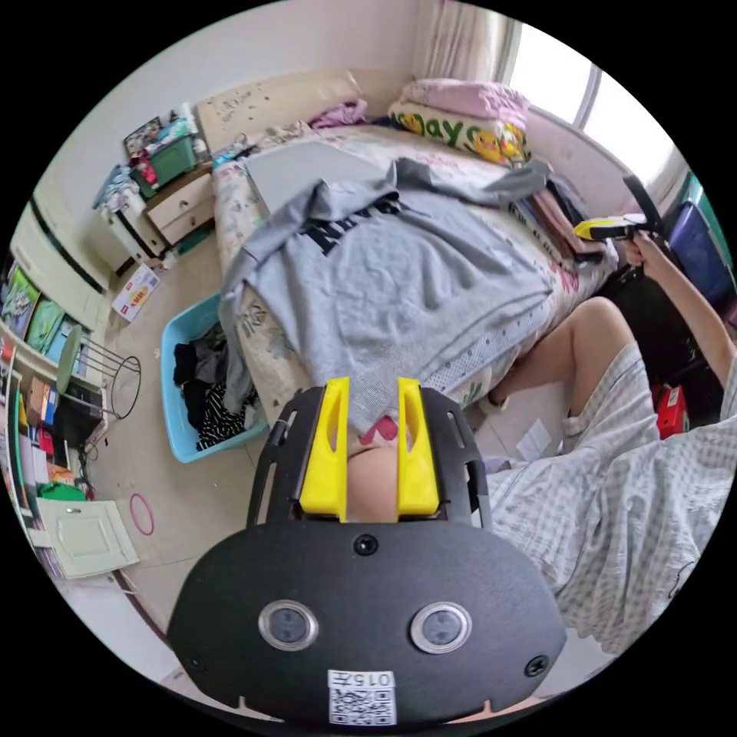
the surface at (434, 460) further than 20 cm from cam no
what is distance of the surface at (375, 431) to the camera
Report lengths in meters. 0.309 m
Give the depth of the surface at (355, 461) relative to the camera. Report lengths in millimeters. 292 mm
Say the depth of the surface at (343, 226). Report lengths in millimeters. 436 mm
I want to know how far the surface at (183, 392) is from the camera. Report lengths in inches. 23.6 in
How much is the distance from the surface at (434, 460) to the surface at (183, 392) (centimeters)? 88.1 cm
